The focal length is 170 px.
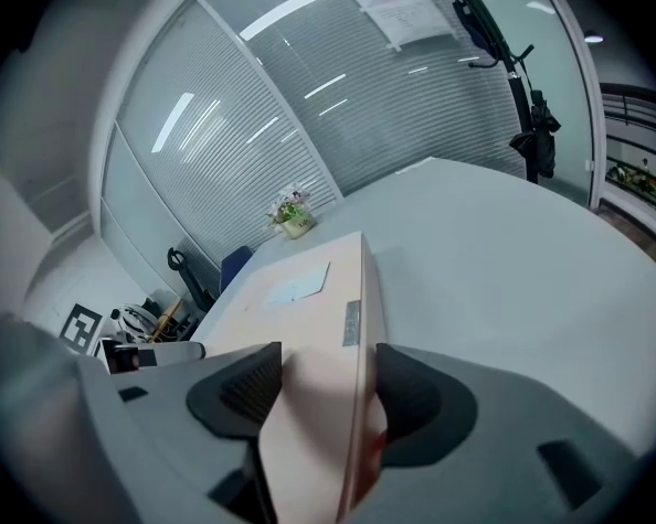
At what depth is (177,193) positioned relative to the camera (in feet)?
2.748

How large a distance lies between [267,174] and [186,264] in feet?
3.011

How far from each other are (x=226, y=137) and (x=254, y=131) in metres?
0.161

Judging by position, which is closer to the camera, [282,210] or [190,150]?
[282,210]

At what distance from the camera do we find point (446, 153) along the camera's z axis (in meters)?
0.570

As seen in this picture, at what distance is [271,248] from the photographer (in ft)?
2.451

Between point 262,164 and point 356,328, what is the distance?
87.0 cm

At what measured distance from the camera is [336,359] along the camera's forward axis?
0.097 m

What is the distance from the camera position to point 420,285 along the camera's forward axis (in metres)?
0.187

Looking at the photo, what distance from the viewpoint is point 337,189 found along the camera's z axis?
2.405 feet

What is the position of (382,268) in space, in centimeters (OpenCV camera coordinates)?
(8.4, 1.0, 24.8)

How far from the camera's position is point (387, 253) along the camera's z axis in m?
0.271

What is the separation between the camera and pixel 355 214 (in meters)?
0.499

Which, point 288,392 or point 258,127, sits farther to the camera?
point 258,127

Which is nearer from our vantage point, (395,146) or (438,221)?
(438,221)

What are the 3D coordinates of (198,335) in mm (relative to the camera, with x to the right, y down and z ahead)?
(-420, 239, 431)

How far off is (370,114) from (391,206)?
48.2cm
